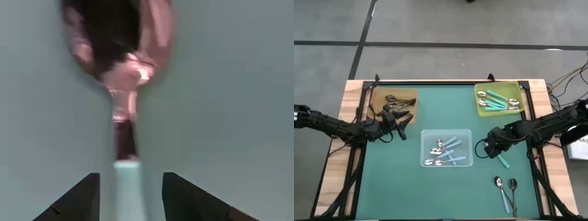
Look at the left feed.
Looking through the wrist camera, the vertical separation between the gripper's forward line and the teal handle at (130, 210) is 1.7 centimeters down.
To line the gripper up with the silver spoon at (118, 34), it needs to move 0.8 centimeters to the left.
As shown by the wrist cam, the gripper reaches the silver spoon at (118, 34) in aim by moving up.
